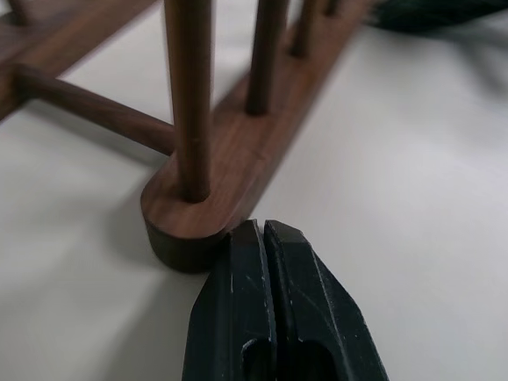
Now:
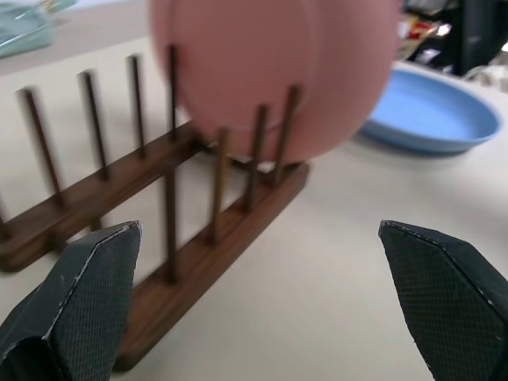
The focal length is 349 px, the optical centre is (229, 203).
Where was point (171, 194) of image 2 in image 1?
moved
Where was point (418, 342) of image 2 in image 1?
on the gripper
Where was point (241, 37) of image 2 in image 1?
out of view
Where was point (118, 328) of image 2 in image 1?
on the gripper
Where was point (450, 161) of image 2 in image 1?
out of view
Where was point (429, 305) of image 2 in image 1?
on the gripper
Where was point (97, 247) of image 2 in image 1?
on the gripper
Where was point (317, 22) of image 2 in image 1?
out of view
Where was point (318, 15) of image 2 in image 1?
out of view
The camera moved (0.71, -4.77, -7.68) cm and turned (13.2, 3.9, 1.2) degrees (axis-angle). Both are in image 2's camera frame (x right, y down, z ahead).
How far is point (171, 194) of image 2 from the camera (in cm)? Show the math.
Same point in image 1: it moved, so can't triangulate
Estimated depth ≈ 15.5 cm
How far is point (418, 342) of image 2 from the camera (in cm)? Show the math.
Same point in image 1: it moves with the camera, so can't triangulate
Estimated depth ≈ 8.3 cm
